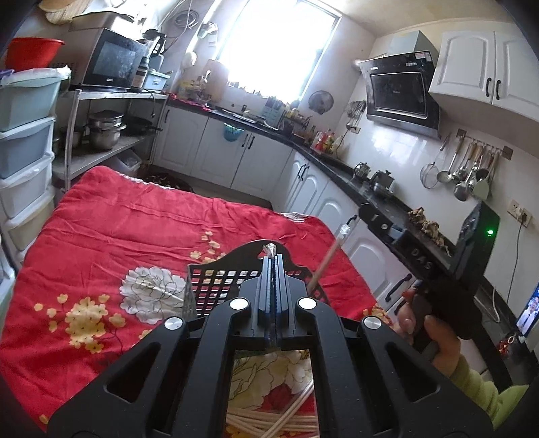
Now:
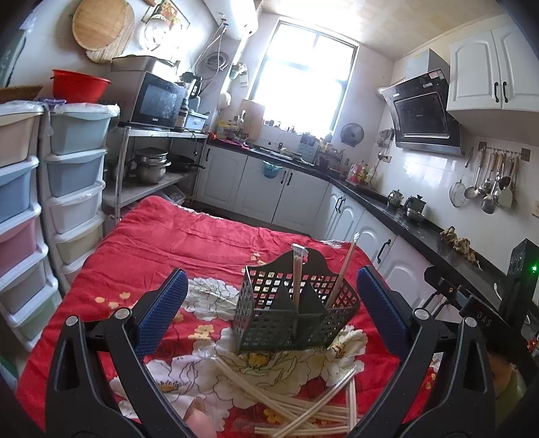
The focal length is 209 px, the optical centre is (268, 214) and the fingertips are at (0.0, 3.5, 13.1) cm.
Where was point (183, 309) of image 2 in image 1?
[124, 311]
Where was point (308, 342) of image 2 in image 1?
[268, 345]
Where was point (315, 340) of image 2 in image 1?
[276, 343]
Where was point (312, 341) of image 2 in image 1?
[273, 344]
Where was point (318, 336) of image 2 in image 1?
[280, 338]
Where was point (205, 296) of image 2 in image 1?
[148, 292]
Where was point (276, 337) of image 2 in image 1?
[231, 345]
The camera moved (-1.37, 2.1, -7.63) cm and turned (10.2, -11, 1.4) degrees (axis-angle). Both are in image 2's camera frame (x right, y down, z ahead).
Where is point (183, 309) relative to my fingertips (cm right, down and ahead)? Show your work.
In image 1: (124, 311)
Lens distortion: too large to triangulate
Depth ≈ 29.7 cm
Right of the camera ≈ -14.2 cm
Down from the camera ≈ 15.7 cm
From the fingertips = (right, down, depth) - fingertips = (-14.2, 15.7, 29.7) - (0.0, 3.5, 13.1) = (-14.2, 12.2, 16.6) cm
Between the fingers? no
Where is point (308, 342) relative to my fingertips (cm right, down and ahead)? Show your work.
In image 1: (268, 345)
Lens distortion: large, but it mostly cancels out here
Corrected for the turn = (268, 345) rotated by (-10.2, 11, -1.4) degrees = (316, 407)
Parallax in y = 407 - 342 = 65 px
Pixels from centre = 407 - 214 = 193 px
Depth = (focal length * move down - pixels from centre * move ahead) / parallax = (209 * 2.1 - 193 * (-7.63)) / 65 = (438.9 - (-1472.59)) / 65 = 1911.49 / 65 = 29.4 cm
Right of the camera ≈ 6.5 cm
Down from the camera ≈ 21.1 cm
From the fingertips = (right, down, depth) - fingertips = (6.5, 21.1, 29.4) - (0.0, 3.5, 13.1) = (6.5, 17.6, 16.3) cm
Between the fingers? no
